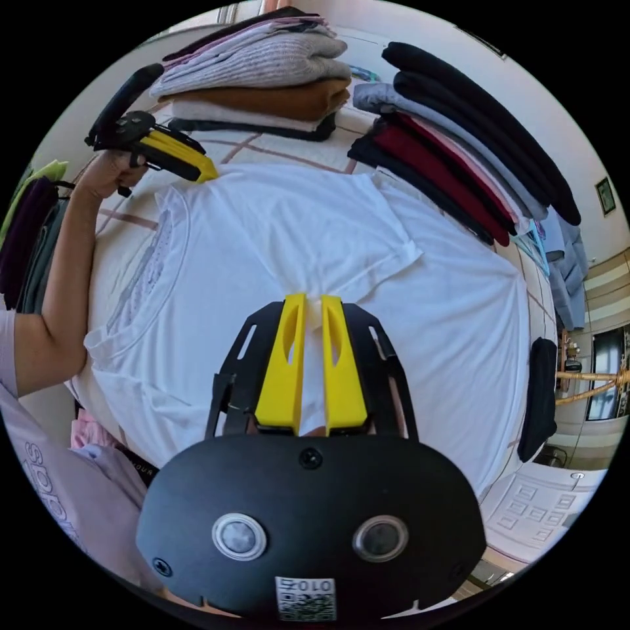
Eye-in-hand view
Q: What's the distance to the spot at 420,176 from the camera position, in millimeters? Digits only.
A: 262
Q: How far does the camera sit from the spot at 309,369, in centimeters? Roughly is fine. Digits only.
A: 20
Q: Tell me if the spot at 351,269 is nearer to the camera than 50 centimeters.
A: Yes.
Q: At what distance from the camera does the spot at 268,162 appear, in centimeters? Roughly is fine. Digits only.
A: 25
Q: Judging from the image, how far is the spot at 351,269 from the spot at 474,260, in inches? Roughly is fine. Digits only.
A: 12
